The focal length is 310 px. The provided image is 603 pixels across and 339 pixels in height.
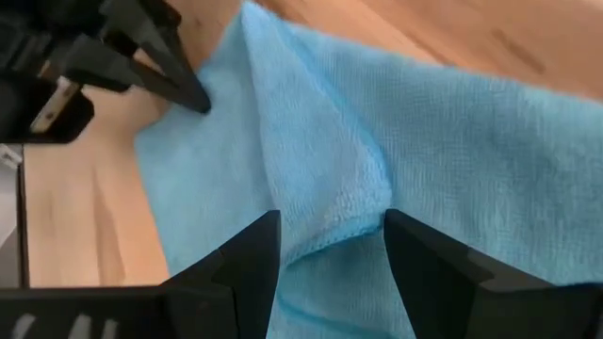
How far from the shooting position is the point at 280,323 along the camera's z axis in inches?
5.48

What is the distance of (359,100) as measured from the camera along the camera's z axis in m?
0.143

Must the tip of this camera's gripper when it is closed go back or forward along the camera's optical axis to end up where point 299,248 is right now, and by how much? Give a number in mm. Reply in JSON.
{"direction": "forward", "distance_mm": 21}

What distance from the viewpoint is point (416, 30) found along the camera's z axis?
0.137m

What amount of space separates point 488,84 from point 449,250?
0.242 feet

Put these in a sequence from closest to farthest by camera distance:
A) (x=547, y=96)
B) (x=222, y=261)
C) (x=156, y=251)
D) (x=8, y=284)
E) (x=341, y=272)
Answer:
(x=222, y=261) < (x=547, y=96) < (x=341, y=272) < (x=156, y=251) < (x=8, y=284)

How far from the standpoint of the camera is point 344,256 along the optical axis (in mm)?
129

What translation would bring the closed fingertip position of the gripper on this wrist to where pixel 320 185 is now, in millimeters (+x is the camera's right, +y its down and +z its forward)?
(-4, -12, 28)

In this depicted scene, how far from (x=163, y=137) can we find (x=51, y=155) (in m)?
0.200

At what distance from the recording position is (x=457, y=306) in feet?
0.209

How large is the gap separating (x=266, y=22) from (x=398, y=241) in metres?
0.140

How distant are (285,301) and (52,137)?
0.553ft

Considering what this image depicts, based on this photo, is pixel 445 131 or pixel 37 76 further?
pixel 37 76

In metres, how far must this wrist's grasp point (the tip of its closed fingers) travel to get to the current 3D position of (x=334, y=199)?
0.021

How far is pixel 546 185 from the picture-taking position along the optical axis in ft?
0.330

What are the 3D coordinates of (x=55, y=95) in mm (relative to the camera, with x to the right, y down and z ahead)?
(-139, -41, 168)

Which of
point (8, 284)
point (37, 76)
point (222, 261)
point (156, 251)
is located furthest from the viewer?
point (8, 284)

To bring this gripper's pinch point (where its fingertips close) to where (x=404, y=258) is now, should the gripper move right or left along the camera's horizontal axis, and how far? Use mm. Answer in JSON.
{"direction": "right", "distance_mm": 18}

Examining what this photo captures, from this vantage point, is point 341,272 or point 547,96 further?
point 341,272

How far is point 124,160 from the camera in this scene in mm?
245

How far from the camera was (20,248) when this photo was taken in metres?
0.312

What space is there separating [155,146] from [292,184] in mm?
134

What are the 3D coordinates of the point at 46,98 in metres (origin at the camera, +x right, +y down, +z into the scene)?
(-0.144, -0.040, 0.168)

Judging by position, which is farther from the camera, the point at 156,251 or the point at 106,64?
the point at 156,251

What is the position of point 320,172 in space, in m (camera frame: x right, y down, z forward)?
(0.007, 0.001, 0.138)

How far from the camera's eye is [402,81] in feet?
0.431

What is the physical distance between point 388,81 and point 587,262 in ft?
0.307
